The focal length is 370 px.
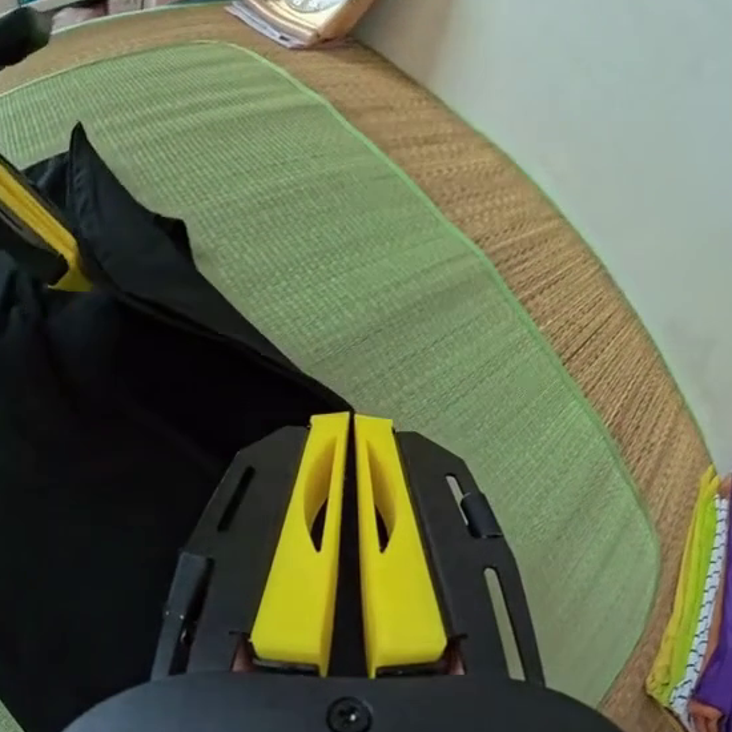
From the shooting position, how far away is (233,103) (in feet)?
1.675

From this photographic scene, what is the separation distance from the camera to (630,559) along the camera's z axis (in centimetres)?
40.6

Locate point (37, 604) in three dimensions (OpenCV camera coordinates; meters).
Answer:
(-0.248, 0.168, 0.170)

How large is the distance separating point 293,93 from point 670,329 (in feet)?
2.674

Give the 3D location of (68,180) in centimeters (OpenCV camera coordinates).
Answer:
(-33.9, -23.5, 32.6)

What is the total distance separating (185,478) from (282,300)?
20.2cm

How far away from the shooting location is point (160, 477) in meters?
0.253

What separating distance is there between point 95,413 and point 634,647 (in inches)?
28.44

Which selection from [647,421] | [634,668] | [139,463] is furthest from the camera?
[647,421]

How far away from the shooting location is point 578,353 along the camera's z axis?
52.6cm

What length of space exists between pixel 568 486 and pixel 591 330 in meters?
0.286

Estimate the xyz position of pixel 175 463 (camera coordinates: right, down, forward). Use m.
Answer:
(-0.151, 0.073, 0.261)

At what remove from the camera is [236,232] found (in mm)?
397

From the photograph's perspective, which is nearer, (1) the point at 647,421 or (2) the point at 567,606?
(2) the point at 567,606

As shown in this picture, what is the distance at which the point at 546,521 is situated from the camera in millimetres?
378

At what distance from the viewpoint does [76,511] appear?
21.6cm

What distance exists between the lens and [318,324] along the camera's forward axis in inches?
14.90

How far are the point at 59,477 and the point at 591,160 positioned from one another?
865 mm

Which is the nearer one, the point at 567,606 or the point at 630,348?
the point at 567,606

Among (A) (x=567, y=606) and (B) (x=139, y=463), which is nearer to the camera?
(B) (x=139, y=463)

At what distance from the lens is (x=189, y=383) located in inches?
11.35

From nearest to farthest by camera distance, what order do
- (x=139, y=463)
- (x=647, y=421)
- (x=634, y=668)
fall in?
(x=139, y=463)
(x=634, y=668)
(x=647, y=421)

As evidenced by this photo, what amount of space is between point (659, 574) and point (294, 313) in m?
0.657
